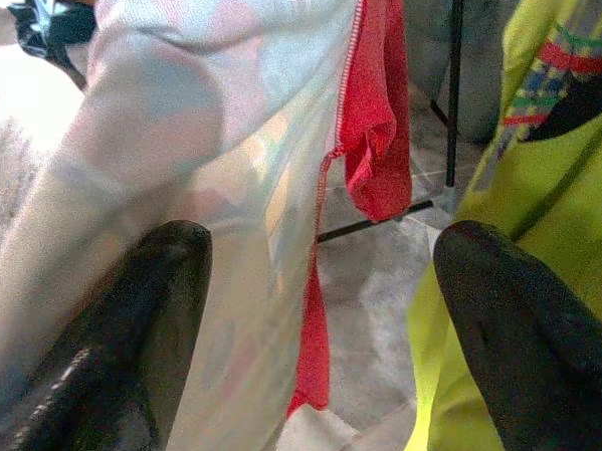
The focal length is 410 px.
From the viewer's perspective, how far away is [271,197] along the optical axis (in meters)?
0.154

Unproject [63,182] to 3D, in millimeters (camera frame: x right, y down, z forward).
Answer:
(-39, -7, 67)

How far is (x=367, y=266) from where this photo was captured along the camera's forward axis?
0.859 m

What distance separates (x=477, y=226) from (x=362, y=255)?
784mm

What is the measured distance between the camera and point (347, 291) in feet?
2.734

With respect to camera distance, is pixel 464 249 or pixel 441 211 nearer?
pixel 464 249

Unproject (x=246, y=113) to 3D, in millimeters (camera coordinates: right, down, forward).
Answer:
(-14, -29, 105)

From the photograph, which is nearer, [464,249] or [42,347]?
[42,347]

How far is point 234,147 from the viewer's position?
0.106 m

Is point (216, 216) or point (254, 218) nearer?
point (216, 216)

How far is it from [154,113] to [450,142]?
82.7cm

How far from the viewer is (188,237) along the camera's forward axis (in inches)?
3.25

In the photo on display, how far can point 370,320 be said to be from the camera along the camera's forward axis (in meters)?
0.804

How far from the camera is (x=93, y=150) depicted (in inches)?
2.75

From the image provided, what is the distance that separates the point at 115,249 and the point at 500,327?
72 millimetres

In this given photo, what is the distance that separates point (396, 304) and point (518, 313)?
2.568ft

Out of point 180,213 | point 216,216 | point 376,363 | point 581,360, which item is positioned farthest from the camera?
point 376,363

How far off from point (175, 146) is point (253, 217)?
63 millimetres

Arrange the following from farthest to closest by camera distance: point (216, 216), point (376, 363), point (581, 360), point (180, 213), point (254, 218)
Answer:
point (376, 363)
point (254, 218)
point (216, 216)
point (180, 213)
point (581, 360)

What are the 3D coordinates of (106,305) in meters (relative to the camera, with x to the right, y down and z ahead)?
(-0.031, 0.013, 0.064)

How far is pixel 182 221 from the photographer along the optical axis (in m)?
0.087

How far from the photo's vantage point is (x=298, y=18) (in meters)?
0.115
